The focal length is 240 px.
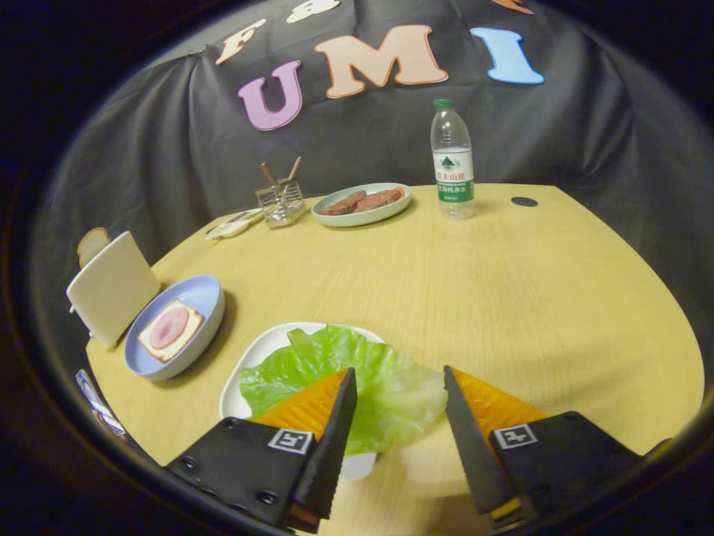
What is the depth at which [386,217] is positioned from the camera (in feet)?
1.380

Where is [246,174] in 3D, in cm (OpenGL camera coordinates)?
(-46.4, 42.7, -85.1)

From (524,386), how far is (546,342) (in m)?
0.054

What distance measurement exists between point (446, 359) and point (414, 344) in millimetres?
32

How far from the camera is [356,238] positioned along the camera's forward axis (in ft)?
1.293

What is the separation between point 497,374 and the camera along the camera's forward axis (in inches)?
5.73

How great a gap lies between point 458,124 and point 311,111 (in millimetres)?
576

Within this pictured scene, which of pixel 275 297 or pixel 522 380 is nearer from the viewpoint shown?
pixel 522 380

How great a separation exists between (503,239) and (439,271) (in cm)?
12.5

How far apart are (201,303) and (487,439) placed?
0.379 meters

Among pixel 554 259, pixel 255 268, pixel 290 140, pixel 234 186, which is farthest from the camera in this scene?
pixel 234 186

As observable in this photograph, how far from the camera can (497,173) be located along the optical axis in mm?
558

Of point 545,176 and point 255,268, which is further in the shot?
point 545,176

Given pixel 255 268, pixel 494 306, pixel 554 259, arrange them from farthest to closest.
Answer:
pixel 255 268 > pixel 554 259 > pixel 494 306

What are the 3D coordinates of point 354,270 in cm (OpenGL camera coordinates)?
(-0.4, -0.3, -31.7)

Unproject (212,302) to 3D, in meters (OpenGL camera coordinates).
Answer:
(-0.213, -0.053, -0.308)

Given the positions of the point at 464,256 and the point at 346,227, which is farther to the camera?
the point at 346,227

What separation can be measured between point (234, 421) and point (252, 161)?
0.986 meters

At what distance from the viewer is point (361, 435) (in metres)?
0.116

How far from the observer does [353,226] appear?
1.397 ft

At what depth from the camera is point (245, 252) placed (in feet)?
1.538

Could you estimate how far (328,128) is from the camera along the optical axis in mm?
660

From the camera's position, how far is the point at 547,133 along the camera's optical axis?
41.2 cm
